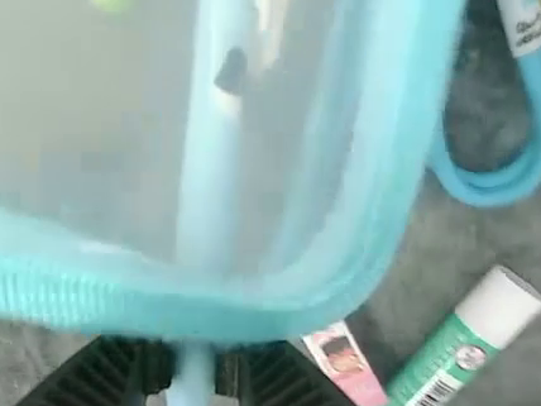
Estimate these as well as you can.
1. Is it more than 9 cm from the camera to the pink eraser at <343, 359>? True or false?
true
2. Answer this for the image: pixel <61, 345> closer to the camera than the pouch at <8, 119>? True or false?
false
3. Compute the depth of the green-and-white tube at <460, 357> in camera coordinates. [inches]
7.9 in
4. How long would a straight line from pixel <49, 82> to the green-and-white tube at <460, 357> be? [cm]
15.9 cm
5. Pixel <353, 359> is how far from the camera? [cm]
20.0 cm
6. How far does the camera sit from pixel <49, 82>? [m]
0.153 m
